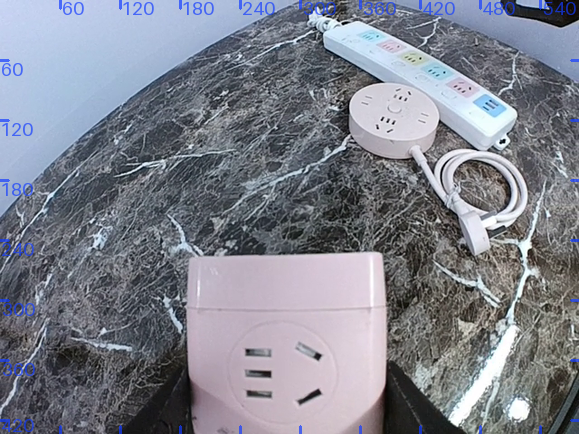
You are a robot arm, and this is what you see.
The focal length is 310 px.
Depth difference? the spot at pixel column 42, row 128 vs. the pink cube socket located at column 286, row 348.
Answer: approximately 0.330 m
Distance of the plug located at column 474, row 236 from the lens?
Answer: approximately 0.215 m
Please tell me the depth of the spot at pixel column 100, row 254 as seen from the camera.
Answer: approximately 0.307 m
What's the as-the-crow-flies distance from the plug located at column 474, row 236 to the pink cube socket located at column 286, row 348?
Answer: approximately 0.206 m
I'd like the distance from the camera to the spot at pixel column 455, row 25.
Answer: approximately 0.457 m
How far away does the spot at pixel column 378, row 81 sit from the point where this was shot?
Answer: approximately 0.381 m
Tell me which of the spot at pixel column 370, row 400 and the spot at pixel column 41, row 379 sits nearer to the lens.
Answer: the spot at pixel column 370, row 400
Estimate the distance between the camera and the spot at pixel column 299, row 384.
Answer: approximately 0.075 m
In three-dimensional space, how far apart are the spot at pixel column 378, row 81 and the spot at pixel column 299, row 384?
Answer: approximately 0.403 m
